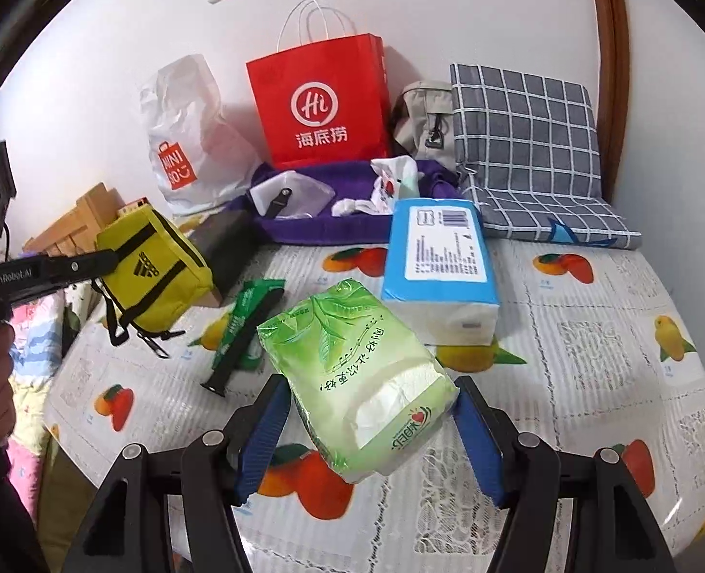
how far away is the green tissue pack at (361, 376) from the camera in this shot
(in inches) 4.1 in
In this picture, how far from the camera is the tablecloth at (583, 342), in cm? 20.9 cm
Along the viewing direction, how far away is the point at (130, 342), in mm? 311 mm
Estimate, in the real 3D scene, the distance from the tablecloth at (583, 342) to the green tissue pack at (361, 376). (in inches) 9.2 in
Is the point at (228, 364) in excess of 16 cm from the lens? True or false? true
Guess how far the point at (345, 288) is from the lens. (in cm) 13.4 cm
